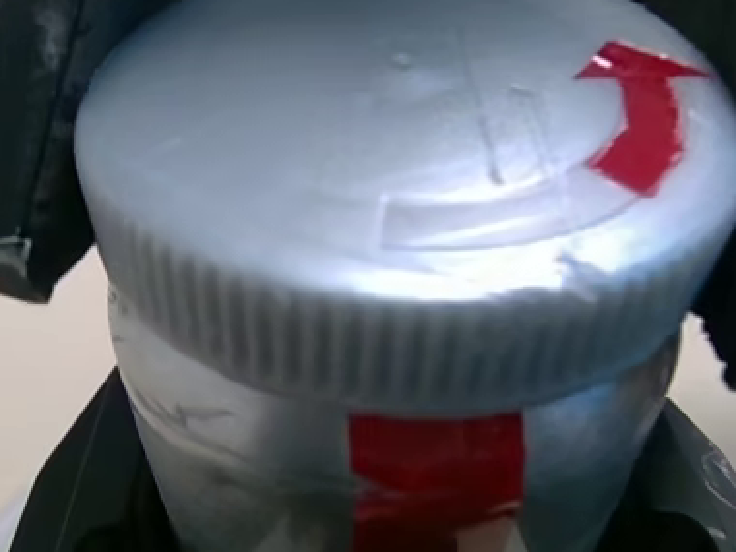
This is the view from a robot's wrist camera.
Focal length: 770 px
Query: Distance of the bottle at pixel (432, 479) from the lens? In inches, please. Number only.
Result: 2.7
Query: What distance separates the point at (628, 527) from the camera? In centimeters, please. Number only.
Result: 9.2
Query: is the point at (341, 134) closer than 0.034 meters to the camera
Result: No
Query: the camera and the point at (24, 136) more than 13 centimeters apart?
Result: No
